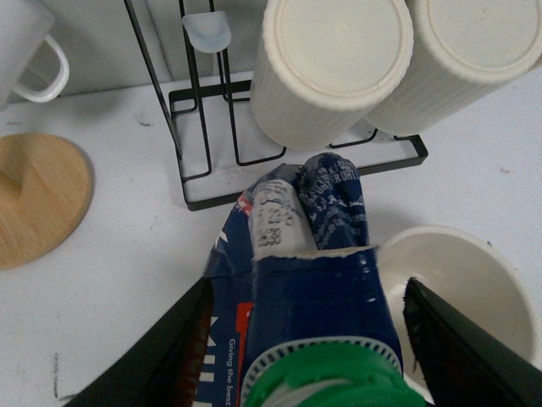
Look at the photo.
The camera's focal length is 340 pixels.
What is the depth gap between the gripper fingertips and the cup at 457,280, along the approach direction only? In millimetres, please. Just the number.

92

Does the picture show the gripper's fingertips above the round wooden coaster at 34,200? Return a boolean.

false

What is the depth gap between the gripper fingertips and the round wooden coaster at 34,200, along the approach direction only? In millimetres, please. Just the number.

160

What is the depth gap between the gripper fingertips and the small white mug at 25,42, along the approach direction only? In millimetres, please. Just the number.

134

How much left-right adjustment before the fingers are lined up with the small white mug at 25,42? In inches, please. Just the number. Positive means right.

-6

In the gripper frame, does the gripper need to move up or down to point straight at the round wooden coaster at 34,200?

down

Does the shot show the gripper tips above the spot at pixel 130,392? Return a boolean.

true

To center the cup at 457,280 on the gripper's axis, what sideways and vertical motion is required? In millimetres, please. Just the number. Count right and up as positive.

116, -83

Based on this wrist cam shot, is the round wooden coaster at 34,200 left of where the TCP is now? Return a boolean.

true

